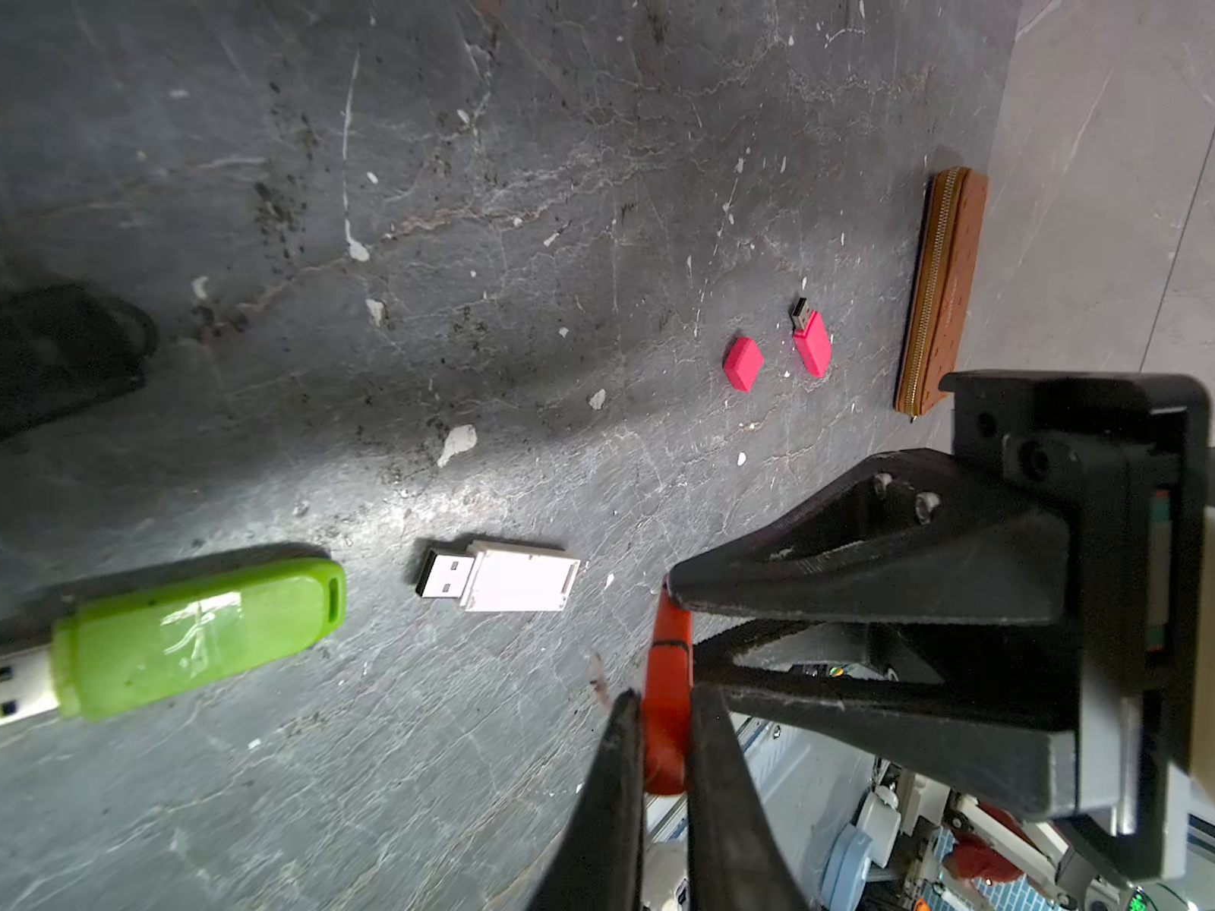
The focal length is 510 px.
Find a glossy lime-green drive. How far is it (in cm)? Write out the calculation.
Position in the image: (151, 643)
Endpoints: (187, 582), (212, 682)
Size in pixels = sqrt((212 - 187)**2 + (682 - 582)**2) = 103 px
Physical size ~ 2.0 cm
Depth = focal length * physical size / size in pixels = 510 * 2.0 / 103 = 9.9 cm
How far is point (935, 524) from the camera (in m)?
0.101
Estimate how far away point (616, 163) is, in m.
0.162
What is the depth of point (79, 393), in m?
0.080
